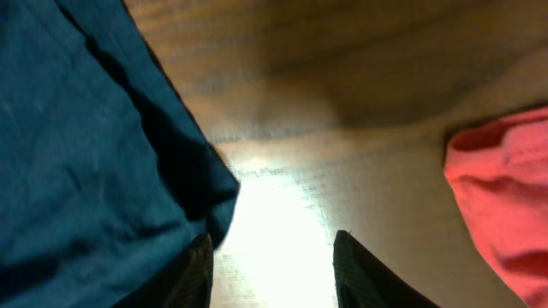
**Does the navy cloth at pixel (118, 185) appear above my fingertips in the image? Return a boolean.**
True.

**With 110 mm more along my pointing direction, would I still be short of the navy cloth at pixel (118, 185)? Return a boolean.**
False

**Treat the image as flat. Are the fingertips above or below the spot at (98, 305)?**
In the image, the fingertips are above the spot at (98, 305).

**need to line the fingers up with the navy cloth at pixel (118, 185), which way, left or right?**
Confirmed: left.

